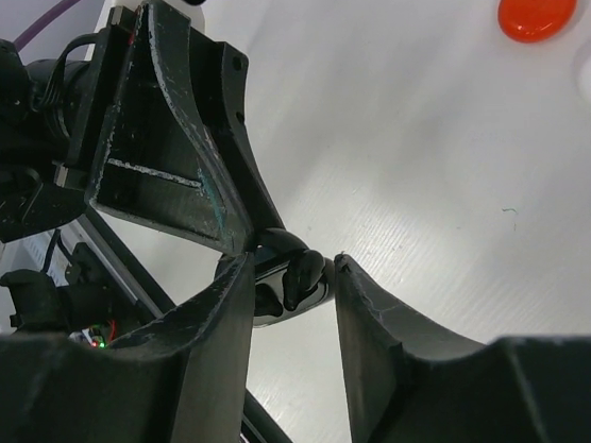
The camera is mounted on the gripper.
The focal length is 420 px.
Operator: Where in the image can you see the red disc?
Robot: column 537, row 4
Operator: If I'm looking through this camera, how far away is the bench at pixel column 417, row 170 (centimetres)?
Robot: Looks like 35.0 cm.
